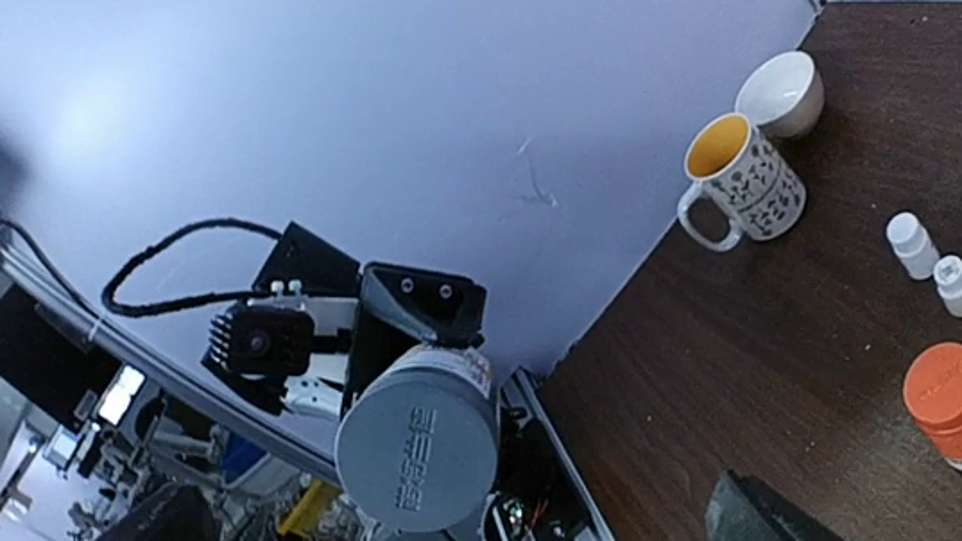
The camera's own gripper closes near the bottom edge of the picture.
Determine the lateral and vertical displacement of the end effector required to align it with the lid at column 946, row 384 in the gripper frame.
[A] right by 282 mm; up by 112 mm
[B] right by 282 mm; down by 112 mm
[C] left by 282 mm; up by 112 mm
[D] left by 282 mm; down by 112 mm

B

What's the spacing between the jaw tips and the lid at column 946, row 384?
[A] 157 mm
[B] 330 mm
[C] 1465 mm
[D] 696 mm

B

